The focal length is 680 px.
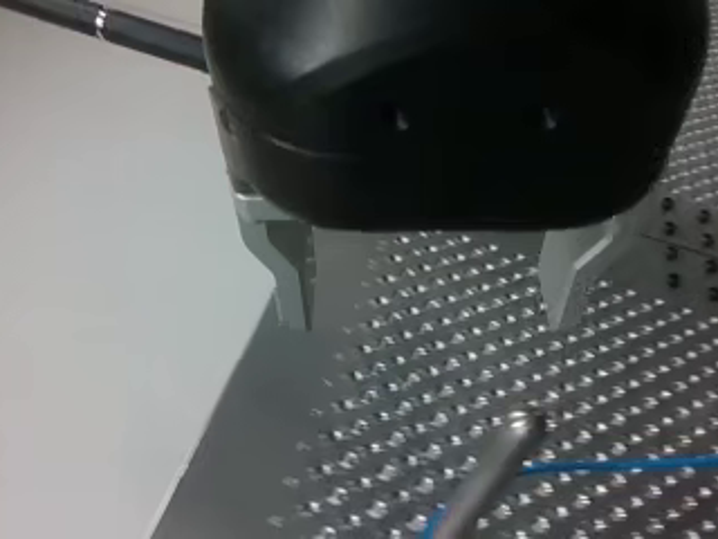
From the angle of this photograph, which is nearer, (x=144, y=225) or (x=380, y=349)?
(x=380, y=349)

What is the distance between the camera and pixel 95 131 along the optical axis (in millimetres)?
483

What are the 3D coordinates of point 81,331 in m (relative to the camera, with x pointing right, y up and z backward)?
(-0.146, -0.033, -0.363)

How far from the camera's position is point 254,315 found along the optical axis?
15.48 inches

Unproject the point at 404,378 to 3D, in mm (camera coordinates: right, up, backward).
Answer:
(26, -61, -380)

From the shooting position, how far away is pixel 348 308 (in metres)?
0.407

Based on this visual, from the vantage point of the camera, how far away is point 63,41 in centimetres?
55.0

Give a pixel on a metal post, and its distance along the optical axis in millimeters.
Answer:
[505,443], 189 millimeters

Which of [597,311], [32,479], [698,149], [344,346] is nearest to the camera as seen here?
[32,479]

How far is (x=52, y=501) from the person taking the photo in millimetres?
299

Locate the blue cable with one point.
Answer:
(678,463)

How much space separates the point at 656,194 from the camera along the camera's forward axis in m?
0.553

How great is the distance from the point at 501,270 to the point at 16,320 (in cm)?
29.0

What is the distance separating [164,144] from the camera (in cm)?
48.7

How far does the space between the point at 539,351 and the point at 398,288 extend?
0.095 m

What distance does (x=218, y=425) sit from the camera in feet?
1.109

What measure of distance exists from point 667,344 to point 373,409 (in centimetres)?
20.8

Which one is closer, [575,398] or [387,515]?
[387,515]

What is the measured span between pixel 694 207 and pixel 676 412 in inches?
8.58
